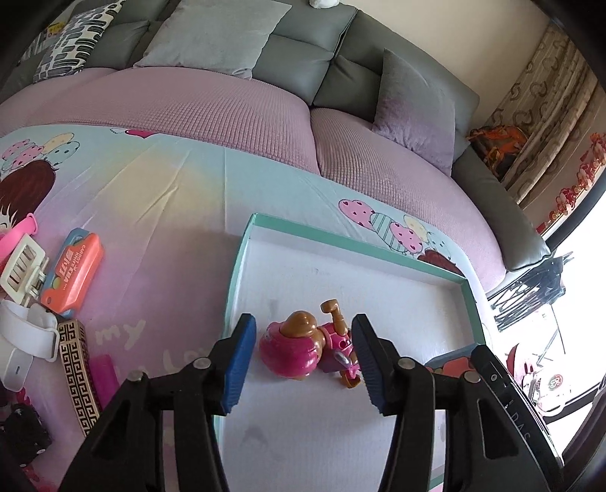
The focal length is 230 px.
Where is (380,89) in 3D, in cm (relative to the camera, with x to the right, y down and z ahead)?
(27.4, -59.9, 62.0)

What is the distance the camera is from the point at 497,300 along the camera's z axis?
1247mm

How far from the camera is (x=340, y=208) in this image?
0.287 m

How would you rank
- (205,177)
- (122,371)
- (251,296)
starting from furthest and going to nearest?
(205,177) → (251,296) → (122,371)

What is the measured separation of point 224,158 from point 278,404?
26.7 cm

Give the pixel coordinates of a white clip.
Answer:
[23, 265]

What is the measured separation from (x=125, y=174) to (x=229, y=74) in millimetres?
548

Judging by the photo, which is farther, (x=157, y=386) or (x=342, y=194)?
(x=342, y=194)

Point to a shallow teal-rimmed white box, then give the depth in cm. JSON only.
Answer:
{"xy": [341, 242], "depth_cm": 20.8}

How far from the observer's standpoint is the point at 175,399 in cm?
5.7

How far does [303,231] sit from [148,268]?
5.17 inches

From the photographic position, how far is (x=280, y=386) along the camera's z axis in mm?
141

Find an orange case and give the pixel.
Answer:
(72, 273)

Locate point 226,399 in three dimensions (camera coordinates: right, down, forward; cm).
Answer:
(-2.6, 4.7, 6.6)

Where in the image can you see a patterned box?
[78, 363]

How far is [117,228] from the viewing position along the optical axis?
0.501 feet

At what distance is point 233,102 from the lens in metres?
0.384

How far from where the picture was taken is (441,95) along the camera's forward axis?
0.629 m

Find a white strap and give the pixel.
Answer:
[27,341]

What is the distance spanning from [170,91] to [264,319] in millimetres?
494

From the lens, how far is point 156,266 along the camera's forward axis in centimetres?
15.4

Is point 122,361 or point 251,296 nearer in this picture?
point 122,361
